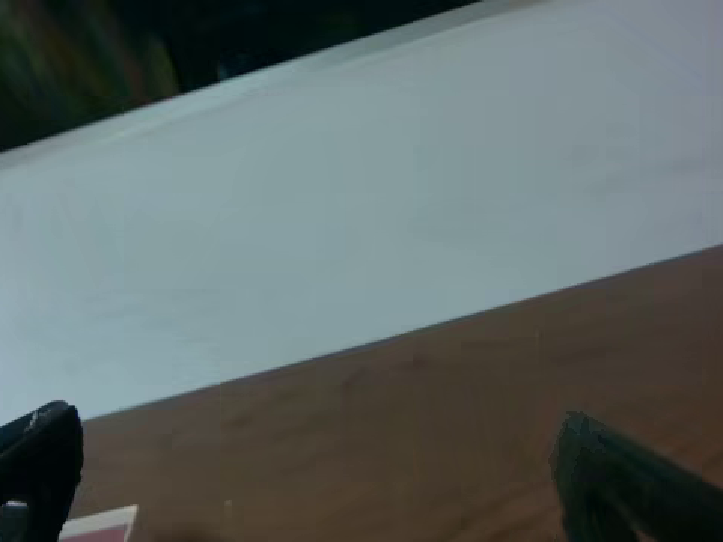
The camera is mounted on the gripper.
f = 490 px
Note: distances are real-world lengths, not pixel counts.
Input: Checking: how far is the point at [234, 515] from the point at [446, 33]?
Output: About 54.8 cm, straight-line.
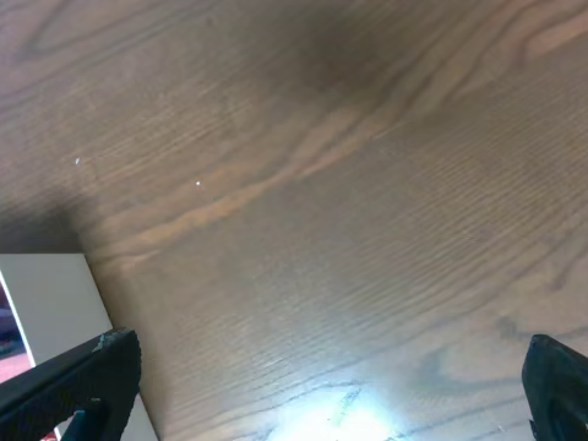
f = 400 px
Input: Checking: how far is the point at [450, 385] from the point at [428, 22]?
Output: About 31.3 cm, straight-line.
